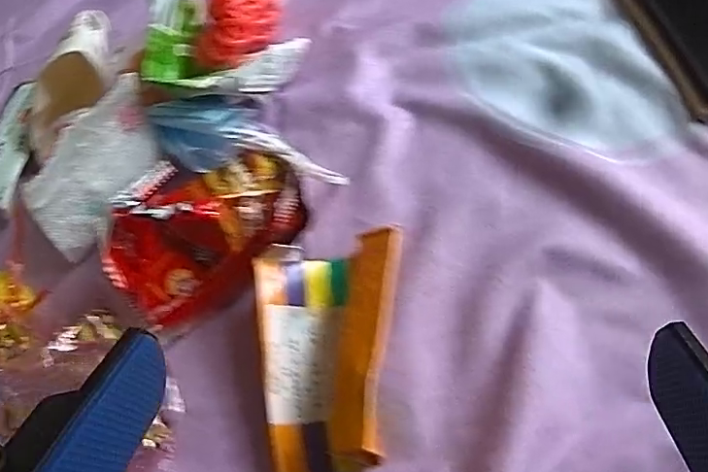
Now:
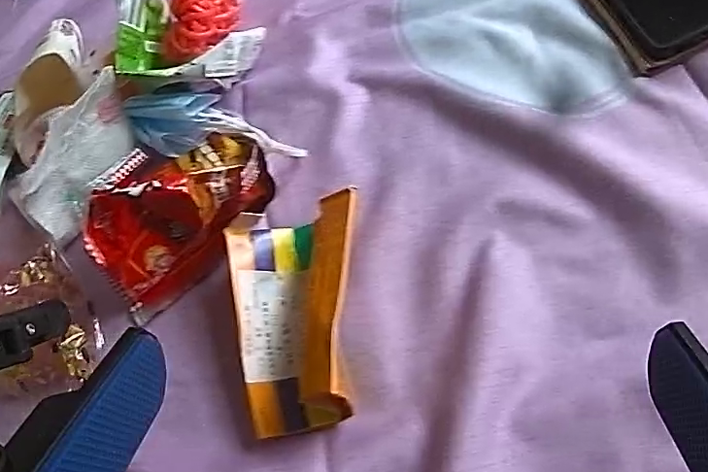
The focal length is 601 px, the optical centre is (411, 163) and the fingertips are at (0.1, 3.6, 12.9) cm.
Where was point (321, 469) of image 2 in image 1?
out of view
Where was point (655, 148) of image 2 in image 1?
[707, 201]
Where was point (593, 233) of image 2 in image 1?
[641, 289]
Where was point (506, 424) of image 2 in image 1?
out of view
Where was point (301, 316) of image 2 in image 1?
[331, 357]
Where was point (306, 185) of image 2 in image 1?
[343, 214]
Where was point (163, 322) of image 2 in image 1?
[183, 348]
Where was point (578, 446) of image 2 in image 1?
out of view
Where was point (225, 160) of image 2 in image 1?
[258, 183]
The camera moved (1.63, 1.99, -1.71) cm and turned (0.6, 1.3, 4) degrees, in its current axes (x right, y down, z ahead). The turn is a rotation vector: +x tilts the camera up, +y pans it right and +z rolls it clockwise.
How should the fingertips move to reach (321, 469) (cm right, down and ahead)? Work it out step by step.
Match in image 1: out of view, so can't triangulate
Estimated depth ≈ 23.0 cm
Right of the camera ≈ -3.8 cm
Down from the camera ≈ 13.0 cm
Offset = (right, down, depth) - fingertips = (-3.8, 13.0, 23.0) - (0.1, 3.6, 12.9) = (-3.9, 9.4, 10.1) cm
Would closing now pinch that exact spot? no
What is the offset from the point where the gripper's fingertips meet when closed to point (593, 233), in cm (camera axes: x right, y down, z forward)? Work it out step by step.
Match in image 1: (641, 289)
Lens distortion: too large to triangulate
Estimated depth ≈ 27.4 cm
Right of the camera ≈ 8.7 cm
Down from the camera ≈ 3.3 cm
Offset = (right, down, depth) - fingertips = (8.7, 3.3, 27.4) - (0.1, 3.6, 12.9) = (8.6, -0.3, 14.5) cm
Would closing now pinch that exact spot? no
